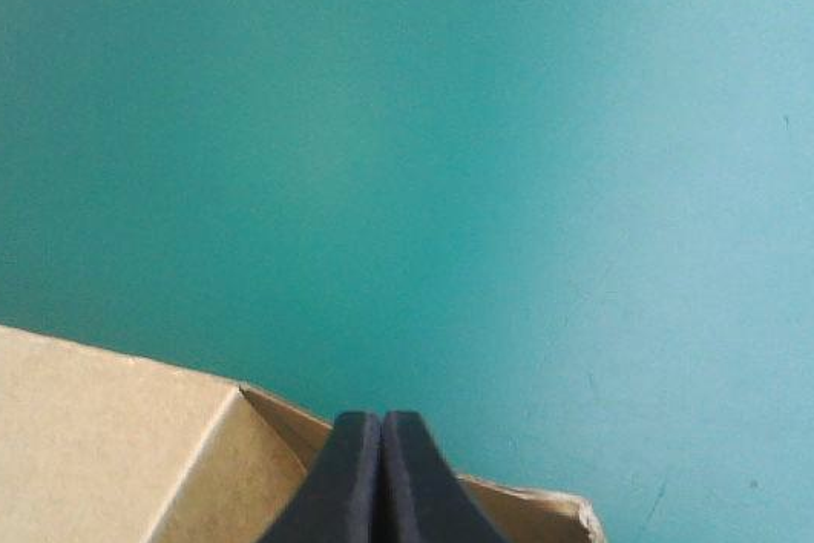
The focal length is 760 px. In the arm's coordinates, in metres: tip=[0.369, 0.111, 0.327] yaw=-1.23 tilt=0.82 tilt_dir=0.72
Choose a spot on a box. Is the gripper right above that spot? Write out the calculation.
Box: pixel (37, 471)
Where the gripper would land: (570, 539)
Gap right in the picture ~ -0.123 m
Gap up in the picture ~ 0.009 m
Picture right, in the arm's axes = (cos(yaw), sin(yaw)) = (cos(-1.23), sin(-1.23)) = (0.334, -0.942)
Picture up, in the arm's axes = (-sin(yaw), cos(yaw)) = (0.942, 0.334)
Move = gap right * picture right + gap up * picture up = -0.123 * (0.334, -0.942) + 0.009 * (0.942, 0.334) = (-0.033, 0.119) m
Goal = tip + move = (0.369, 0.111) + (-0.033, 0.119) = (0.336, 0.230) m
Length of the move = sqrt((-0.033)**2 + 0.119**2) = 0.123 m
Lined up (within 0.02 m)? 0.123 >= 0.02, so no
